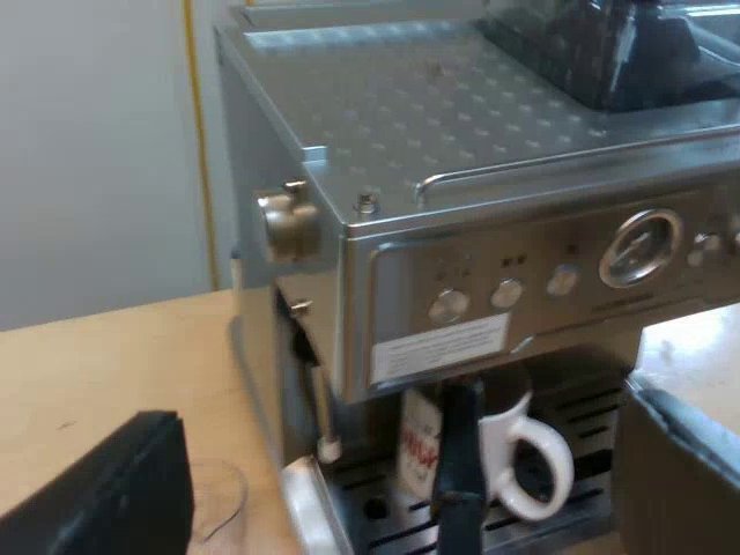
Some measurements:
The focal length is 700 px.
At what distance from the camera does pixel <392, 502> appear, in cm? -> 47.9 cm
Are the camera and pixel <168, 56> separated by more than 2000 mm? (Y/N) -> N
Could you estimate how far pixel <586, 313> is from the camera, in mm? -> 353 mm
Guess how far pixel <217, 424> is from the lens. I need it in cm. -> 59.2 cm
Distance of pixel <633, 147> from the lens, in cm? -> 32.2 cm
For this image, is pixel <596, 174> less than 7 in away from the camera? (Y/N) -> N
